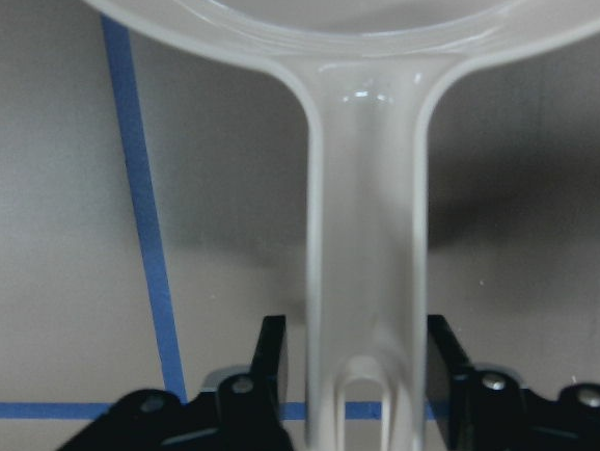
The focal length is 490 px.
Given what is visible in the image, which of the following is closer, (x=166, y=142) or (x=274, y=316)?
(x=274, y=316)

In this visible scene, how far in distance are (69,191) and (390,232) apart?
0.140 metres

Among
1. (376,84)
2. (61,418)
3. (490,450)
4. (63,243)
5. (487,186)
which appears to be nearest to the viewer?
(490,450)

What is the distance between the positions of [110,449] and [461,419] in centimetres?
7.7

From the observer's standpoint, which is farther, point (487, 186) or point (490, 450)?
point (487, 186)

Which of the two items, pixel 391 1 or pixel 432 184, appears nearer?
pixel 391 1

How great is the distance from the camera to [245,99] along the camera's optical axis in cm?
19.0

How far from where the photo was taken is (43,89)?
0.643ft

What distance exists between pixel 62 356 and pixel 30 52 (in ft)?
0.444

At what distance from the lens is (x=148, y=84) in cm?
19.1

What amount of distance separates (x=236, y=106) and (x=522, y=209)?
121 mm

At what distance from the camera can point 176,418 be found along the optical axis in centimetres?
10.5

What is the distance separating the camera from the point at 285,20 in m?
0.175

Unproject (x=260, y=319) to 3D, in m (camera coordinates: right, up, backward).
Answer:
(-0.018, -0.042, -0.218)

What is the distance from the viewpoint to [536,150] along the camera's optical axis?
18.5 cm

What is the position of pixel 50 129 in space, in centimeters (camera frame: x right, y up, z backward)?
(-10.1, 3.9, -20.0)

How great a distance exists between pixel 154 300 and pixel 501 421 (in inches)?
6.54

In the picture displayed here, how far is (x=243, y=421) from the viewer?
0.094m

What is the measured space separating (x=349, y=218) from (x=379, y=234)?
0.034ft

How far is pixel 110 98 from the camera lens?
194 mm

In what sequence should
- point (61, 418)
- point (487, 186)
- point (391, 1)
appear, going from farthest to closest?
point (61, 418), point (487, 186), point (391, 1)

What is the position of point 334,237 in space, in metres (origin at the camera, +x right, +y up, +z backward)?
(0.011, -0.004, -0.149)

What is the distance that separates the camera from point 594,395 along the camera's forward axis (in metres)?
0.099
